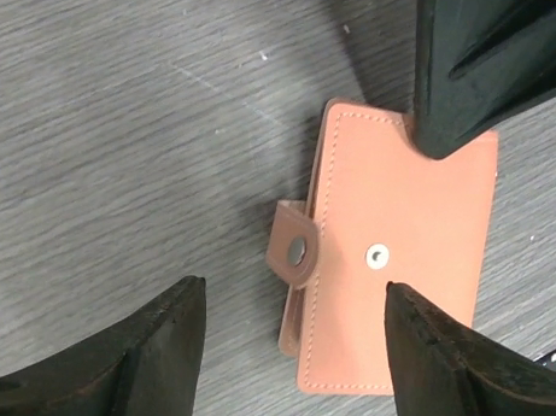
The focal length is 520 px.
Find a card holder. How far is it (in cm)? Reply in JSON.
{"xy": [386, 226], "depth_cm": 18.9}
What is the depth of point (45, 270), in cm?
18.5
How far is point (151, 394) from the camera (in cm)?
9.5
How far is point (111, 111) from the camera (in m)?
0.183
